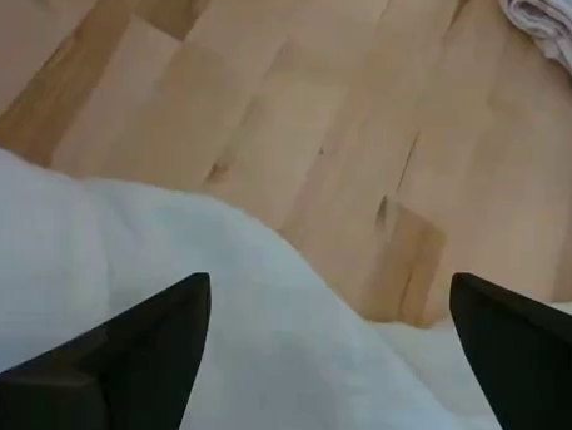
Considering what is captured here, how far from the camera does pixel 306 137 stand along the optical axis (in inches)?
8.97

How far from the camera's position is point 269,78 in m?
0.23

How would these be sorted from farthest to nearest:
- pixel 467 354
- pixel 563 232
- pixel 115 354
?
pixel 563 232 > pixel 467 354 > pixel 115 354

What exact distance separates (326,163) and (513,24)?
20.3cm

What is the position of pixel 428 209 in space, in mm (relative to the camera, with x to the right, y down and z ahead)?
(86, -3, 241)

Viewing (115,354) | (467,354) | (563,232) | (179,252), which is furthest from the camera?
(563,232)

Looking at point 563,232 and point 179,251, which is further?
point 563,232

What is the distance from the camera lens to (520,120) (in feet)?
0.92

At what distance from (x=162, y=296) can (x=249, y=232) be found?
0.364ft

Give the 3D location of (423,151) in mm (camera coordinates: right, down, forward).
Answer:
(86, -40, 250)

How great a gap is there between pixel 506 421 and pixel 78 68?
0.722 feet

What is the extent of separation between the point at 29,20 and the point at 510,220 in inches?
11.51

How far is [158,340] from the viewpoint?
75 millimetres

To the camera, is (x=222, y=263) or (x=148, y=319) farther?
(x=222, y=263)

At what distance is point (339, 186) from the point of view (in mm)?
227

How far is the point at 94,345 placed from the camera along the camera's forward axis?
66 millimetres

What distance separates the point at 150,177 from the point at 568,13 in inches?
11.70

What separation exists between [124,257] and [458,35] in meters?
0.26

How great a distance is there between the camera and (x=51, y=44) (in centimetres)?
19.8

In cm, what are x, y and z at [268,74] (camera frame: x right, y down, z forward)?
(-1.0, -7.9, 23.0)

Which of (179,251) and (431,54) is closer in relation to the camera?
(179,251)

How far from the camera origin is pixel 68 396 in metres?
0.05

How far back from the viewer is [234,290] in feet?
0.62
